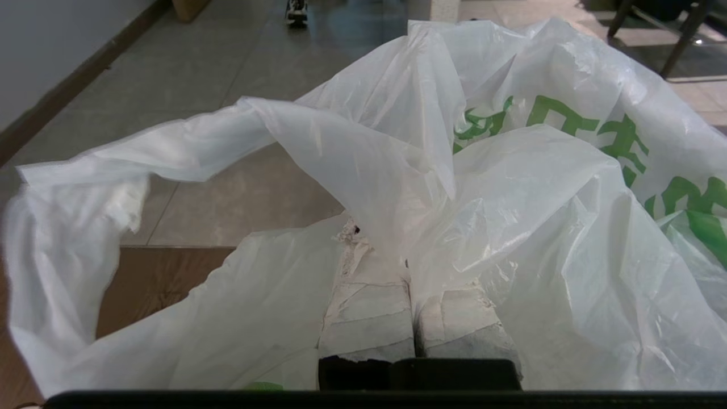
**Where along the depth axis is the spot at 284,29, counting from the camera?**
1.9 m

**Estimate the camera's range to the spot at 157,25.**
1.9 m

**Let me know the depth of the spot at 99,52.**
1.6 m

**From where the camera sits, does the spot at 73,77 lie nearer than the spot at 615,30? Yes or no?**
yes

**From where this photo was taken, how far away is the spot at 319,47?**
1.7 m

